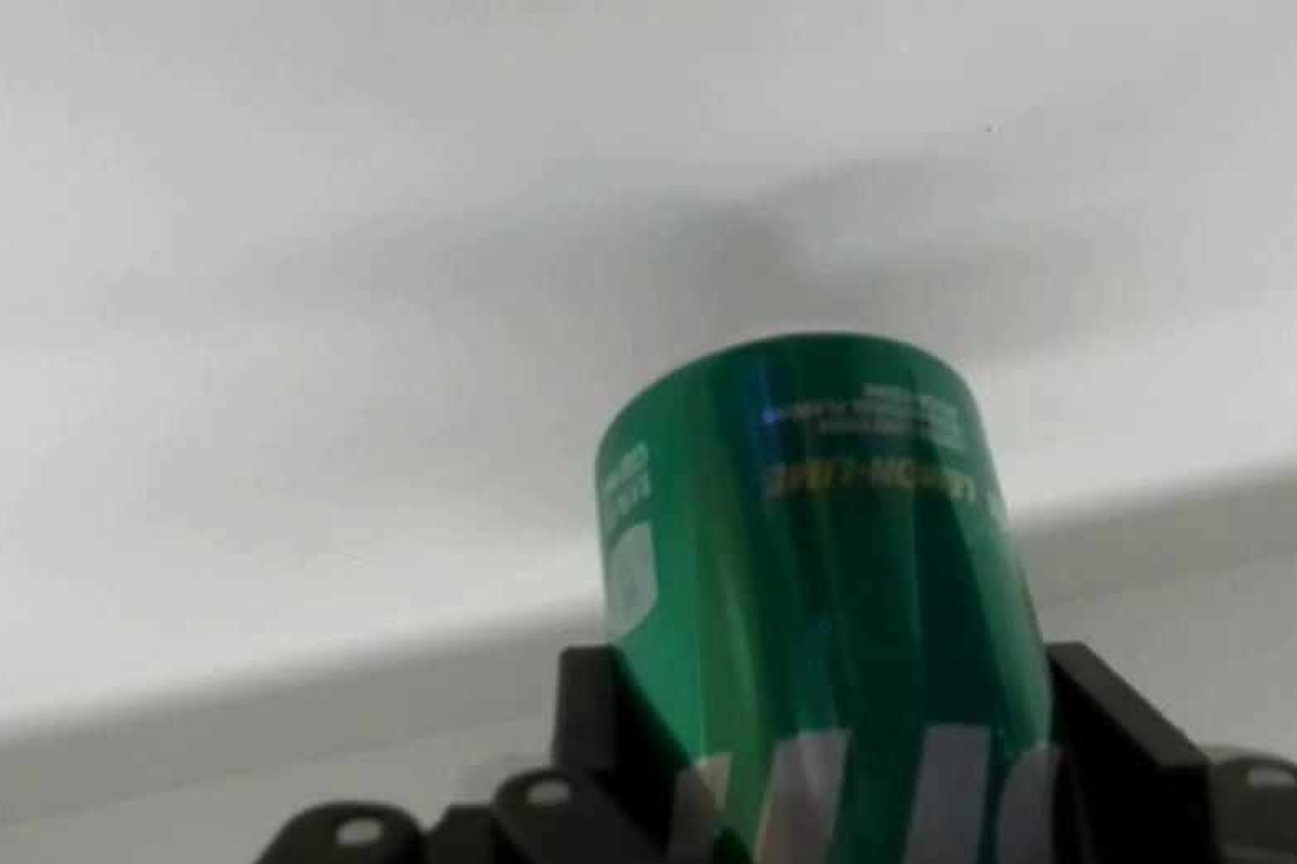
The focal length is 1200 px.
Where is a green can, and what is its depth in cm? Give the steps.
Pixel: (826, 637)
Edges: (655, 730), (1035, 624)
Size in the image = √((1035 - 655)² + (730 - 624)²) = 395 px
Real size ≈ 4.8 cm
Distance from the camera = focal length · real size / size in the image = 1200 · 4.8 / 395 = 14.6 cm
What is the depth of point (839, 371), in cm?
15.2
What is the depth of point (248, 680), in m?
0.36
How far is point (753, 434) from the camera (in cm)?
14.9
